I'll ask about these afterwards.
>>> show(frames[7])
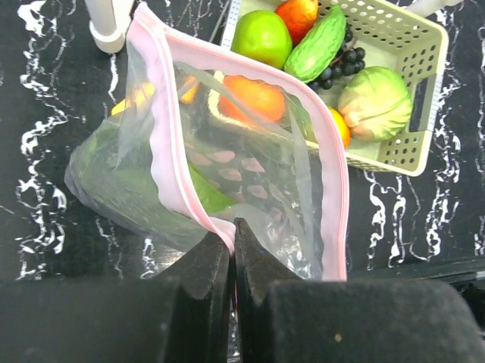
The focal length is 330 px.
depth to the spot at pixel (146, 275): 416 millimeters
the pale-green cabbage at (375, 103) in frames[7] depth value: 414 millimeters
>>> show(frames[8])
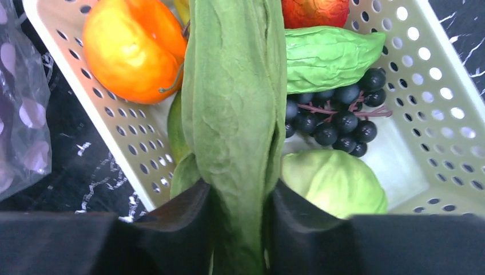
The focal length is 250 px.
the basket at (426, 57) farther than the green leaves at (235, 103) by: 60 millimeters
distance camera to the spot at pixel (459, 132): 172 millimeters
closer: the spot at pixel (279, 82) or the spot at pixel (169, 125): the spot at pixel (279, 82)
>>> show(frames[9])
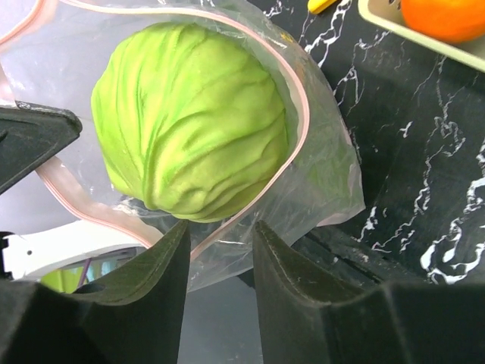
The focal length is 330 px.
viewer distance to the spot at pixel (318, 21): 408 millimeters
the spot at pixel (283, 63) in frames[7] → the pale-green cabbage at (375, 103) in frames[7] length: 126 millimeters
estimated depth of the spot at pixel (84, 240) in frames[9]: 432 millimeters
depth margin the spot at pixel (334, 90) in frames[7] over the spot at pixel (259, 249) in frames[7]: 378 millimeters
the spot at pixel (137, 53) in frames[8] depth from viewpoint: 155 millimeters
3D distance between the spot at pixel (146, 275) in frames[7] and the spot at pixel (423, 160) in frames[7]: 392 millimeters
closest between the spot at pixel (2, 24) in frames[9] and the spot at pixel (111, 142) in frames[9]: the spot at pixel (111, 142) in frames[9]
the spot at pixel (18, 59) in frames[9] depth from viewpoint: 172 millimeters
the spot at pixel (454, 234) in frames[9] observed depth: 313 millimeters
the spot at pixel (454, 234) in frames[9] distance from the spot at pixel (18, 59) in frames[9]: 368 millimeters
